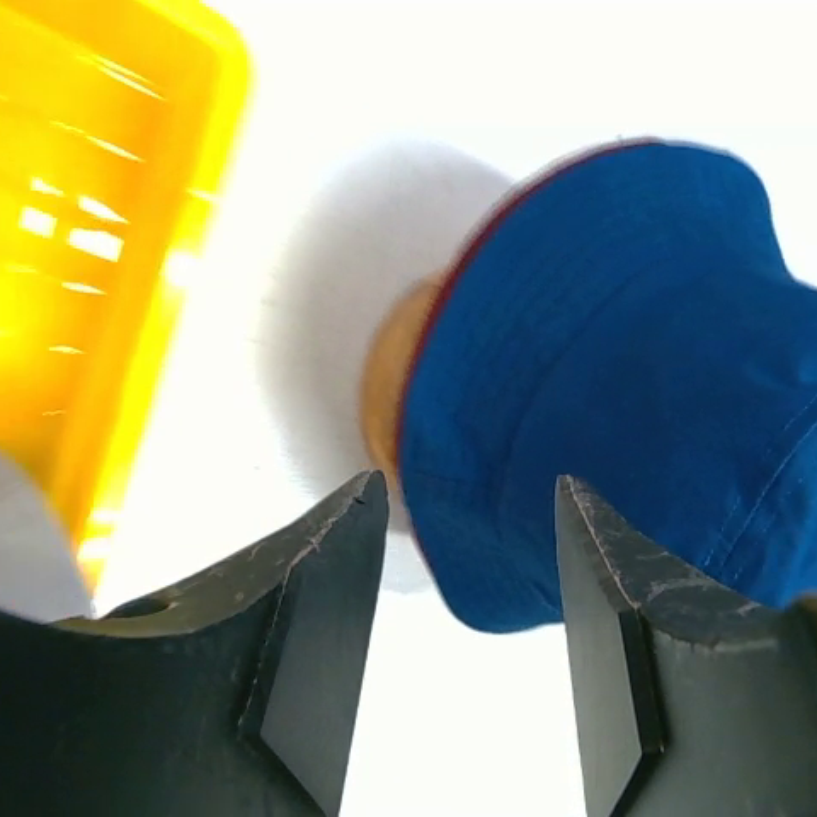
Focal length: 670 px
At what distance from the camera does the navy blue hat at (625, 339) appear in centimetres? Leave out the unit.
22.9
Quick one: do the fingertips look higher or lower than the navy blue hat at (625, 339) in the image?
lower
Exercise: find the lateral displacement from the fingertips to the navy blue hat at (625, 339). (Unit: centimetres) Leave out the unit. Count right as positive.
+5.0
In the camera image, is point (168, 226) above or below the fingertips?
above
